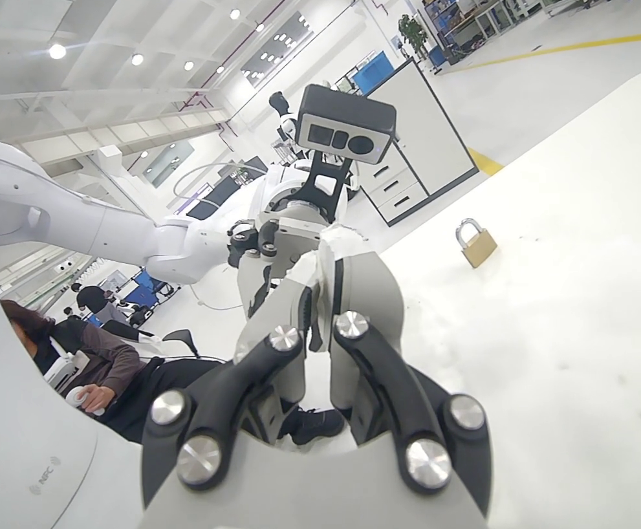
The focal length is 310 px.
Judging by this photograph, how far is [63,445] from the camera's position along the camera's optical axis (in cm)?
32.0

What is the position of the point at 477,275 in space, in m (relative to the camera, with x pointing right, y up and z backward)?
(0.205, -0.013, -0.411)

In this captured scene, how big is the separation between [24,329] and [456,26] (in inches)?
268.17

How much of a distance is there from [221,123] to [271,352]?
6633mm

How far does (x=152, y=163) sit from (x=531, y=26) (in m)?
6.594

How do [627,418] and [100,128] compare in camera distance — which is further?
[100,128]

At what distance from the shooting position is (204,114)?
5935mm

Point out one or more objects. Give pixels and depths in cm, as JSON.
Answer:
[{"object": "brass padlock", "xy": [477, 245], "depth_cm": 41.8}, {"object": "white table", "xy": [598, 326], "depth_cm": 26.5}]

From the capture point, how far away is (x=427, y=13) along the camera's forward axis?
514.5 cm

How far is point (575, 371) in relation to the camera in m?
0.253

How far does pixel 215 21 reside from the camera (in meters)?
5.205

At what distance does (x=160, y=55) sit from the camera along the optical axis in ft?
16.609

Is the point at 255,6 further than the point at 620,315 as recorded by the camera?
Yes

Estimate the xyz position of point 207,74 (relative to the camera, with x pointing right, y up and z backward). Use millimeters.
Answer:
(-2282, 3925, -5983)

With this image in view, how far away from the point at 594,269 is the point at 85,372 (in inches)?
55.07

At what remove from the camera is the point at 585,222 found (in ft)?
1.146

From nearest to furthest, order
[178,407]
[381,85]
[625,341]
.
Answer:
[178,407] < [625,341] < [381,85]

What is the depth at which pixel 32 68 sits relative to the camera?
11.652 ft
